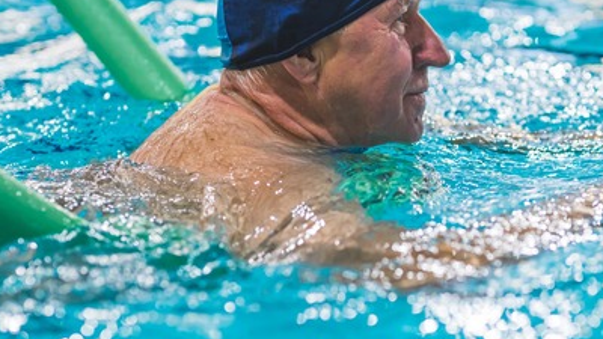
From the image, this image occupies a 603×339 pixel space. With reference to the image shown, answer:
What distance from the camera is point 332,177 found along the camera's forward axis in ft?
8.74

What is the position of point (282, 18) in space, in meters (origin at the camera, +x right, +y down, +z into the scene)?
(-0.04, -0.31, 2.69)

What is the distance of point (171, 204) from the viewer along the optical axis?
2.55m

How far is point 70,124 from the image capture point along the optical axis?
146 inches

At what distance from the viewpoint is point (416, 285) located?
7.20 feet

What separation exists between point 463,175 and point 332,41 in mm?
493

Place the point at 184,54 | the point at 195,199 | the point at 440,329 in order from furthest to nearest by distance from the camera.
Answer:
the point at 184,54, the point at 195,199, the point at 440,329

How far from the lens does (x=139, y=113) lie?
3630mm

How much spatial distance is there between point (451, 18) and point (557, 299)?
324 cm

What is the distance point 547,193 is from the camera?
9.04 feet

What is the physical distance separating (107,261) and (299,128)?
0.63m

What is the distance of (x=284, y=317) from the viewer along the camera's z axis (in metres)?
2.13

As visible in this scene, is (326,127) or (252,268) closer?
(252,268)

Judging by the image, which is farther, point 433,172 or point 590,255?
point 433,172

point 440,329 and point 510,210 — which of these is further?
point 510,210

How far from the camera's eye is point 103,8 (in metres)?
3.58

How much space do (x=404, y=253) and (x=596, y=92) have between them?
1828 millimetres

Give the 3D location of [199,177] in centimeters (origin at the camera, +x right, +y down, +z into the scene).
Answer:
(-20, 1, 260)

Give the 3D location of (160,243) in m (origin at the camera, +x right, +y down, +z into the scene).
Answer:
(-0.26, 0.13, 2.43)

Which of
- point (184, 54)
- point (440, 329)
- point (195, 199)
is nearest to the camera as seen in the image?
point (440, 329)

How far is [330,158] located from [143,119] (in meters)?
0.91

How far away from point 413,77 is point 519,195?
34cm

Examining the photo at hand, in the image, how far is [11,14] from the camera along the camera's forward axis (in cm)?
556
